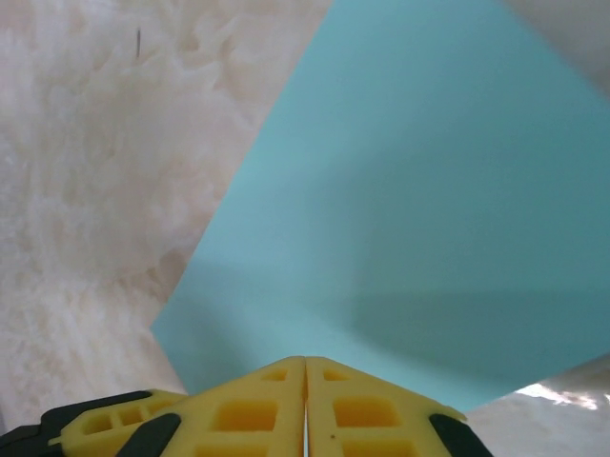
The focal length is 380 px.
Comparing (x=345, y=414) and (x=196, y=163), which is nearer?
(x=345, y=414)

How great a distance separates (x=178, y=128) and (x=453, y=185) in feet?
0.39

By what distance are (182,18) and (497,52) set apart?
0.12 m

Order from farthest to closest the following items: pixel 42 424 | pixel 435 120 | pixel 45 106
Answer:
pixel 45 106 > pixel 42 424 > pixel 435 120

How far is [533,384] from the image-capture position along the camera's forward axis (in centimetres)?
9.5

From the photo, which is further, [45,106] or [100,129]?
[45,106]

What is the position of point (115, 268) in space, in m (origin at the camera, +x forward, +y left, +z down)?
(0.223, 0.113, 0.021)

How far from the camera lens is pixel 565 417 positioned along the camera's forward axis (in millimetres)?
92

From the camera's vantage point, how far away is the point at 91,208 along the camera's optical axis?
22.8 centimetres

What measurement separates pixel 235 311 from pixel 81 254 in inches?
5.94

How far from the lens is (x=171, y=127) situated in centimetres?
16.5

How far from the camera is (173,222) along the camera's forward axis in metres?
0.18

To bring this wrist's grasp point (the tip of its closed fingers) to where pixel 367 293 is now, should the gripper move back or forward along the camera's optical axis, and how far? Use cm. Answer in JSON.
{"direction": "forward", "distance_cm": 2.7}

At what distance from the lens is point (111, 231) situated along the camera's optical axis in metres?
0.22

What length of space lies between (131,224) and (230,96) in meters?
0.10

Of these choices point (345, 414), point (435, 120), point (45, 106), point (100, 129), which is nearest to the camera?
point (345, 414)

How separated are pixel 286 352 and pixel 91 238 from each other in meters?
0.16

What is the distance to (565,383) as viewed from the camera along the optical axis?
0.09 metres

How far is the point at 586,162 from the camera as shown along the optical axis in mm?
81

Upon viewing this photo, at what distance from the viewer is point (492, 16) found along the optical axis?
86 millimetres

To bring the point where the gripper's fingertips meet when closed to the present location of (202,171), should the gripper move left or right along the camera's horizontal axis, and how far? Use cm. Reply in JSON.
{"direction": "left", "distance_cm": 4.4}

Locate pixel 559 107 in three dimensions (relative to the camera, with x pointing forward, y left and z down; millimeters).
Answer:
(82, -56, -28)

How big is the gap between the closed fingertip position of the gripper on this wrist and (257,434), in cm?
3.6

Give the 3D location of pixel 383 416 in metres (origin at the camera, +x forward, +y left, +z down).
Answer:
(0.070, -0.015, 0.035)

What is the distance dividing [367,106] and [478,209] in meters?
0.04

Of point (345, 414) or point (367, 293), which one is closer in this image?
point (345, 414)

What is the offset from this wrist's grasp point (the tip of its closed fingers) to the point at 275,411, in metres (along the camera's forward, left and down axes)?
(-0.025, 0.006, -0.003)
